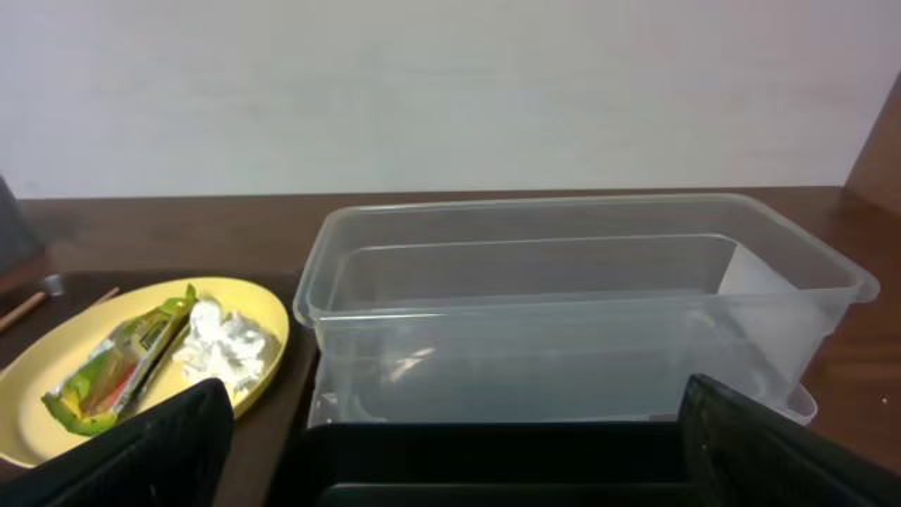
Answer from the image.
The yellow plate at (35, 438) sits 325 mm from the gripper's fingertips.
